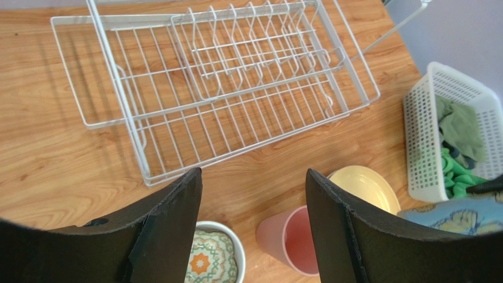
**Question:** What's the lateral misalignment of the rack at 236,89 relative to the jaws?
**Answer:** Left: 3.8 centimeters.

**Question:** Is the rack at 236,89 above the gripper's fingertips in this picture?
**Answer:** Yes.

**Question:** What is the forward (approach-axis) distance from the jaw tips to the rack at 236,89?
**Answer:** 31.8 centimeters.

